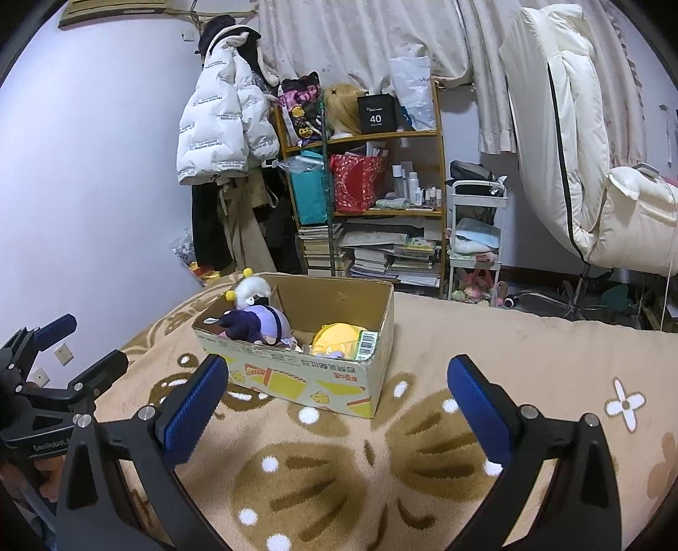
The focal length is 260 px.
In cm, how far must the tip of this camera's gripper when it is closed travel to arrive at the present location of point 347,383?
14.6

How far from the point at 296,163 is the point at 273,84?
528mm

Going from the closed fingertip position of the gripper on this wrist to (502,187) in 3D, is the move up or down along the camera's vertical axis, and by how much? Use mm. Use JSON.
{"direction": "up", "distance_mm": 335}

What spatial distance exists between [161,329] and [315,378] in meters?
0.480

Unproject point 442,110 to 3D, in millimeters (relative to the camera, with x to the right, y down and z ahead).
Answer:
(485, -790, 952)

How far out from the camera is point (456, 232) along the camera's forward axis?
0.877 meters

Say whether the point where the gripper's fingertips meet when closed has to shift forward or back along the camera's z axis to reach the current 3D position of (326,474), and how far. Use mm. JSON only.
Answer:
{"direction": "forward", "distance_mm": 101}

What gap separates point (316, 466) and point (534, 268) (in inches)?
54.69

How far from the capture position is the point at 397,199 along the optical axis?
1.045m

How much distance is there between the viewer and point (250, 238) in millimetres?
1238

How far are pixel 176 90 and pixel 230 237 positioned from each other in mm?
970

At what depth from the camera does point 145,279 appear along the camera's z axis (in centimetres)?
107.0

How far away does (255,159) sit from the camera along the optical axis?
100.7 centimetres

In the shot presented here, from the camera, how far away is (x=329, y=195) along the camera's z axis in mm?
1053

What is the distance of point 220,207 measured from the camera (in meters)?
1.112

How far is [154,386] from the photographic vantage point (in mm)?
348

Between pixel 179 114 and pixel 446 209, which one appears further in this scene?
pixel 179 114

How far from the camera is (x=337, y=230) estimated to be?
1.190 metres

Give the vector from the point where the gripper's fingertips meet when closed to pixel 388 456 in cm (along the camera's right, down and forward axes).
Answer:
(5.5, 15.8, 11.1)

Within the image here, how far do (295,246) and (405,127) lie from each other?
2.565ft

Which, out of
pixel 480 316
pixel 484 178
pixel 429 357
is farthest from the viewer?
pixel 484 178

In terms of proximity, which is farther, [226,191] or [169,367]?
[226,191]

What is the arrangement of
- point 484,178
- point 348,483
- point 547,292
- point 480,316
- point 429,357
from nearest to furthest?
point 348,483 → point 429,357 → point 480,316 → point 484,178 → point 547,292

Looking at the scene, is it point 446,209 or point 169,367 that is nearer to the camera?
point 169,367

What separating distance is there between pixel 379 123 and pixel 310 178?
365 mm

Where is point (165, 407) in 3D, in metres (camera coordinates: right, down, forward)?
(-0.056, 0.041, 0.064)

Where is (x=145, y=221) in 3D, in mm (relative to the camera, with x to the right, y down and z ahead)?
(-964, -303, 1023)
